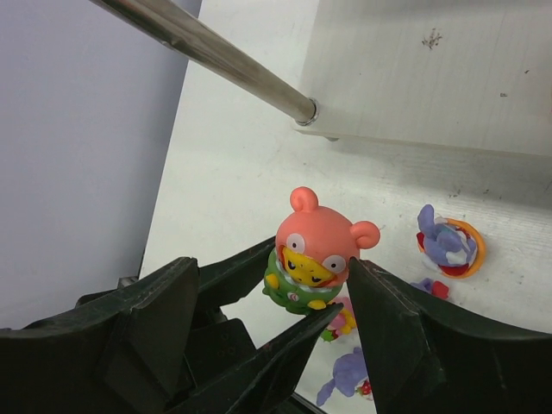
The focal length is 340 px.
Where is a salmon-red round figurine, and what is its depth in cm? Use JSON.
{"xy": [316, 239], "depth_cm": 15.4}
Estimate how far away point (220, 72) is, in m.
0.26
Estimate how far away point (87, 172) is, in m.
0.56
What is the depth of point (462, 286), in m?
0.31
